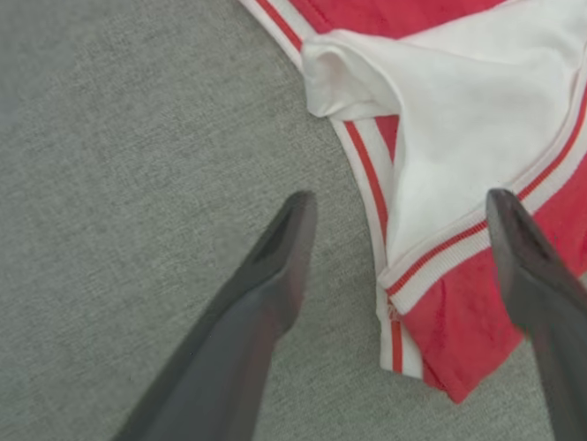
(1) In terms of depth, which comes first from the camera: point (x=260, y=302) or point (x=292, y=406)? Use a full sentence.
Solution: Of point (x=260, y=302) and point (x=292, y=406), the camera is closer to point (x=260, y=302).
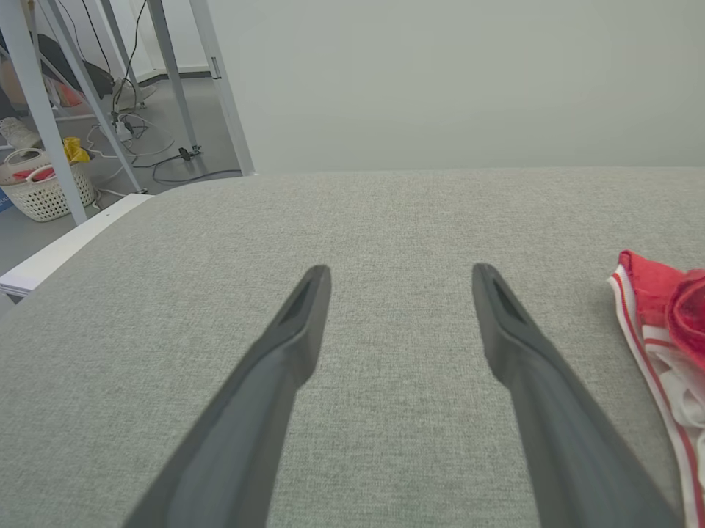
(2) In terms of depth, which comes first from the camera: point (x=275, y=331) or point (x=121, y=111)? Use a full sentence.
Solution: Of point (x=275, y=331) and point (x=121, y=111), the camera is closer to point (x=275, y=331).
